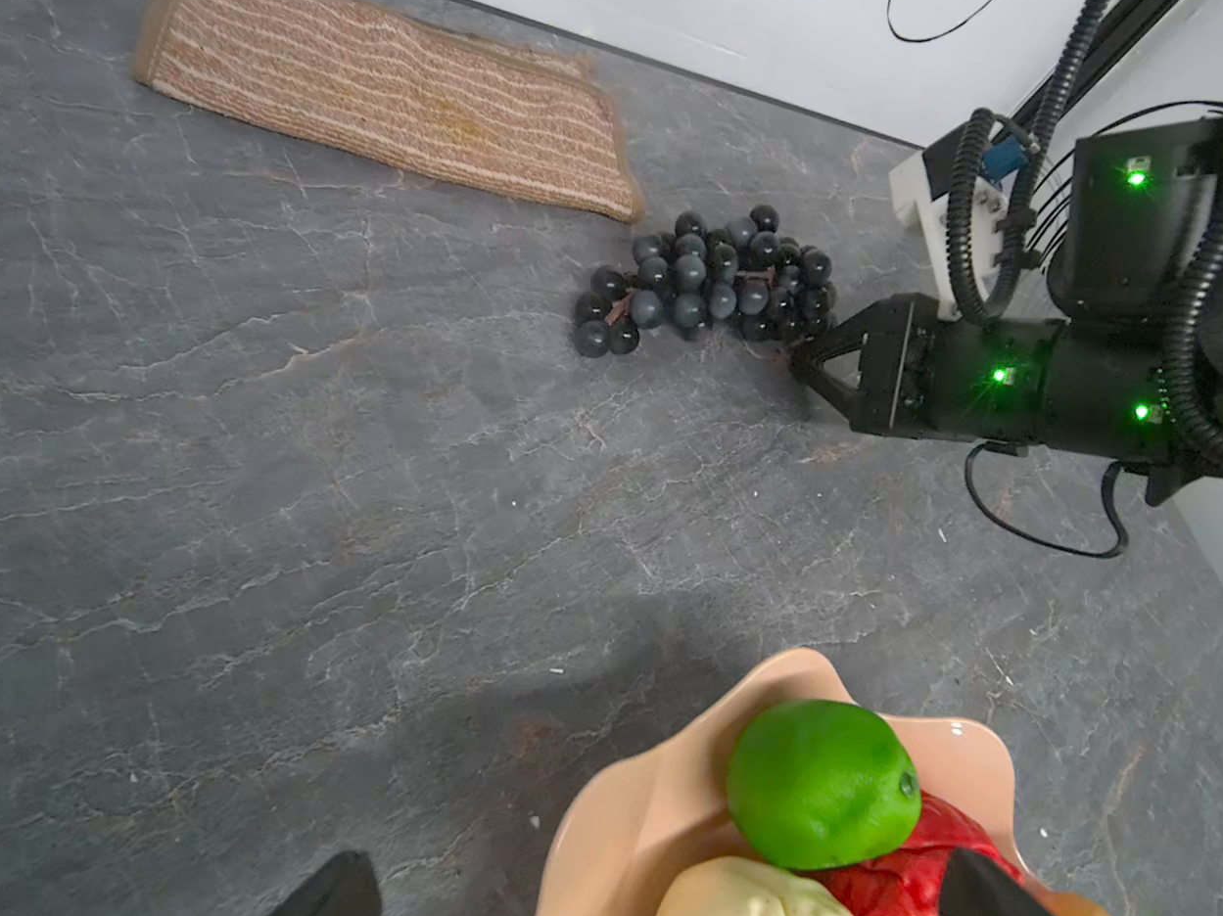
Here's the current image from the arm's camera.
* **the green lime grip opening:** 2.3 in
